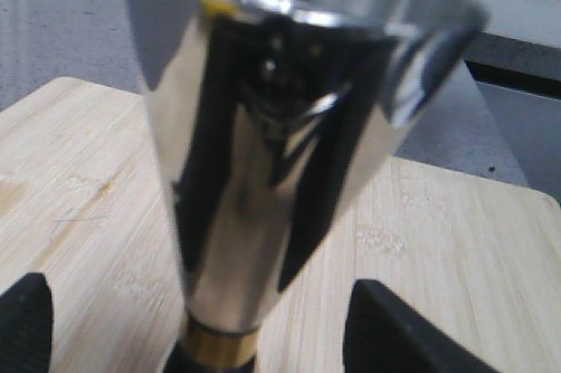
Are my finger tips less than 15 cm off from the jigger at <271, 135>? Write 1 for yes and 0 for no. 1
